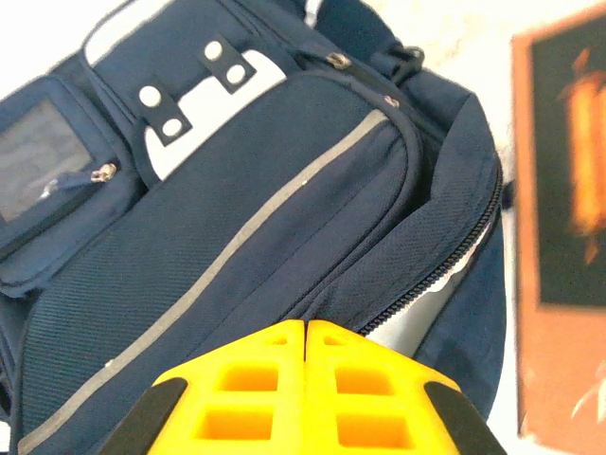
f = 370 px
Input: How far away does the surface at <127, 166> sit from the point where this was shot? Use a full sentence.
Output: The surface at <127, 166> is at a depth of 275 mm.
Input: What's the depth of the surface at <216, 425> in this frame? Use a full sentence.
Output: From the look of it, the surface at <216, 425> is 60 mm from the camera.
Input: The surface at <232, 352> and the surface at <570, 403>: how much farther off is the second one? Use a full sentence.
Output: The extra depth of the surface at <570, 403> over the surface at <232, 352> is 93 mm.
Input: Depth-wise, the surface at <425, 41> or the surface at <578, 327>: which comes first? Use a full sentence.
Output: When the surface at <425, 41> and the surface at <578, 327> are compared by distance to the camera, the closer is the surface at <578, 327>.
